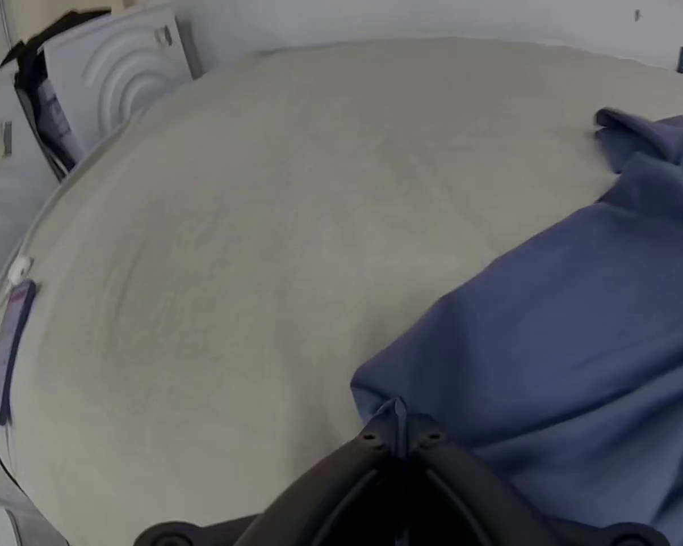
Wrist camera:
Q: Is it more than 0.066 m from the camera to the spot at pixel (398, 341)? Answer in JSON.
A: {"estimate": true}
